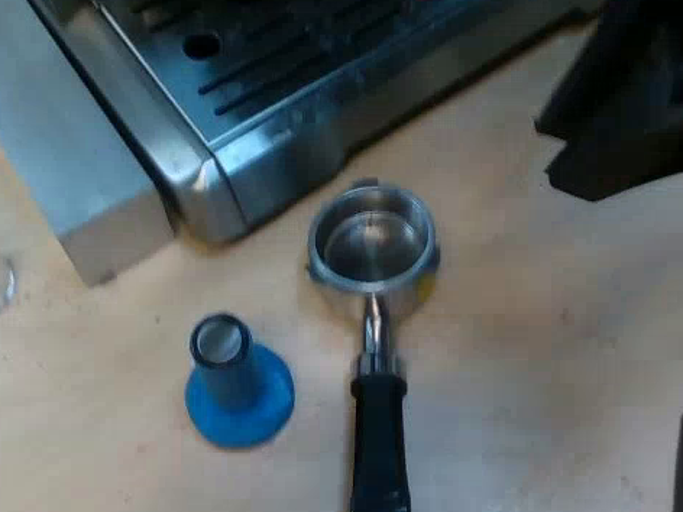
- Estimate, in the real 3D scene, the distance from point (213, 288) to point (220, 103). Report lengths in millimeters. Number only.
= 91
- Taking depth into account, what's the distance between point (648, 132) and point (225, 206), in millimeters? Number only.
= 216
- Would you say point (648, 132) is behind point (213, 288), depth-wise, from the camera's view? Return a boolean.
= false
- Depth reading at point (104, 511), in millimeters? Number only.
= 386
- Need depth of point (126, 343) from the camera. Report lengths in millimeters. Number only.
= 425
